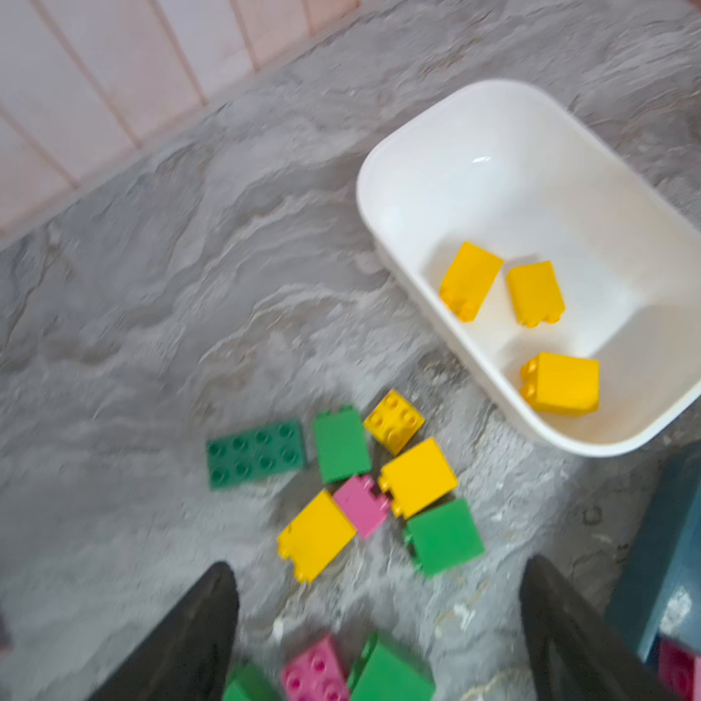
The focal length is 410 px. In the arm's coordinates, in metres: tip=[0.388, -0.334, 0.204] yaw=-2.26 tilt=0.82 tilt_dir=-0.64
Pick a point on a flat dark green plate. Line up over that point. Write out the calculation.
Flat dark green plate: pixel (257, 453)
Where the gripper would land: (388, 534)
Offset right in the image ~ -0.088 m
Offset up in the image ~ 0.050 m
Image right, in the arm's axes = (cos(yaw), sin(yaw)) = (cos(-2.26), sin(-2.26)) = (-0.636, -0.772)
Image up, in the arm's axes = (-sin(yaw), cos(yaw)) = (0.772, -0.636)
Move = offset right * image right + offset up * image up = -0.088 * (-0.636, -0.772) + 0.050 * (0.772, -0.636) = (0.095, 0.036) m
Target = tip + move = (0.388, -0.334) + (0.095, 0.036) = (0.483, -0.298) m
Length of the move = sqrt(0.095**2 + 0.036**2) = 0.102 m
Already lined up (within 0.02 m)? 0.102 >= 0.02, so no
